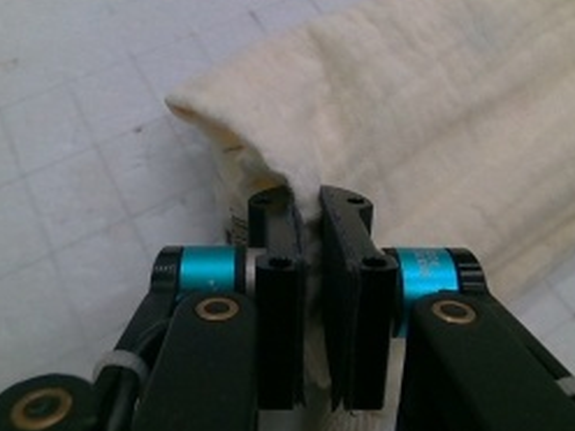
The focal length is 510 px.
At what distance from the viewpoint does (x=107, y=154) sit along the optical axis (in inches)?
5.02

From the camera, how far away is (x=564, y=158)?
0.12m

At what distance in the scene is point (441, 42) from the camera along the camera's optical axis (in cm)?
13.1

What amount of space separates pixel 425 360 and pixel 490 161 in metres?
0.07

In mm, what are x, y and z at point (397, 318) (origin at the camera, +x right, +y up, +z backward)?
(17, -16, -79)

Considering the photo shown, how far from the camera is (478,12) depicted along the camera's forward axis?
0.14 metres

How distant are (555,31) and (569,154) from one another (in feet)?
0.16

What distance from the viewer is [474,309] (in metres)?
0.07

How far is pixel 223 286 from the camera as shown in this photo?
0.08 metres

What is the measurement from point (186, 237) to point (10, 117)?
0.06 meters

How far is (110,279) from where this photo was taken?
0.11 metres

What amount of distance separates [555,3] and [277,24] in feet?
0.27

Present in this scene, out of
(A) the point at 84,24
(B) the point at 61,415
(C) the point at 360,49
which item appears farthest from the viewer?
(A) the point at 84,24

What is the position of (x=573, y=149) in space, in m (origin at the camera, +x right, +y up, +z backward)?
(0.066, 0.015, -0.120)

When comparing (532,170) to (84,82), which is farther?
(84,82)

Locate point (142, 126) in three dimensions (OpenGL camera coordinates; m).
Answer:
(-0.039, 0.024, -0.132)

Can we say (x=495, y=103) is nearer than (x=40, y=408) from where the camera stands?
No

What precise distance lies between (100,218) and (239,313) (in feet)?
0.22

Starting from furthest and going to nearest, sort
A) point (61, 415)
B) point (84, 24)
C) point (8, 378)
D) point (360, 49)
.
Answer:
1. point (84, 24)
2. point (360, 49)
3. point (8, 378)
4. point (61, 415)

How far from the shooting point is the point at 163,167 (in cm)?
12.7

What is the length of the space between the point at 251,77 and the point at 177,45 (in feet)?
0.15

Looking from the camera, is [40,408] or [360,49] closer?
[40,408]

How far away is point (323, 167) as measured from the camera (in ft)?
0.35
